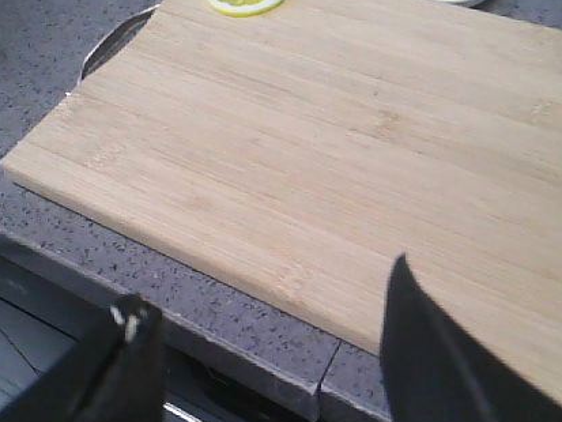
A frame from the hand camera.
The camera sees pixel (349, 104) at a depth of 39 cm.
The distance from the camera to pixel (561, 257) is 32 cm.
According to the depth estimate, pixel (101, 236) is 36 cm from the camera.
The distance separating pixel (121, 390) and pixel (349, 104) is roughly 32 cm.
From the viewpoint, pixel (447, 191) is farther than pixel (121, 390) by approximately 26 cm.
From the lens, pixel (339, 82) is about 40 cm away.
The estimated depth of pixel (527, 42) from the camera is 41 cm.
